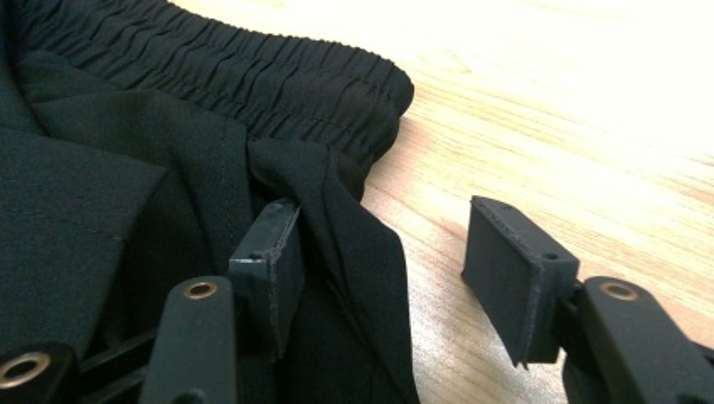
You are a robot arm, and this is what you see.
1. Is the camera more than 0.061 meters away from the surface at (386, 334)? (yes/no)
Yes
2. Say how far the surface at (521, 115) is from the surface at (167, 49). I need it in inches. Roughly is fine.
5 inches
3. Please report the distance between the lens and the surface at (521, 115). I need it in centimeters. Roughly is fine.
14 centimeters
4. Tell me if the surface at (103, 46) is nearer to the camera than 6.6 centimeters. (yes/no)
No
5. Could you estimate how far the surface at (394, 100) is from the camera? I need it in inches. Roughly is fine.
5 inches
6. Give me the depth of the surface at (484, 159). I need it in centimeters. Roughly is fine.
13 centimeters
